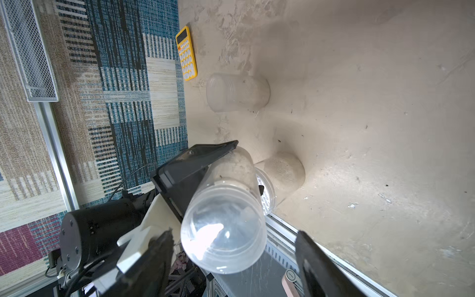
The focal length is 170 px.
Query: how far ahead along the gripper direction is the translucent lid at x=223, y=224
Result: Around 1.2 cm forward.
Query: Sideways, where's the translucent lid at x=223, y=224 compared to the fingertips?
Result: Just about 0.8 cm to the left.
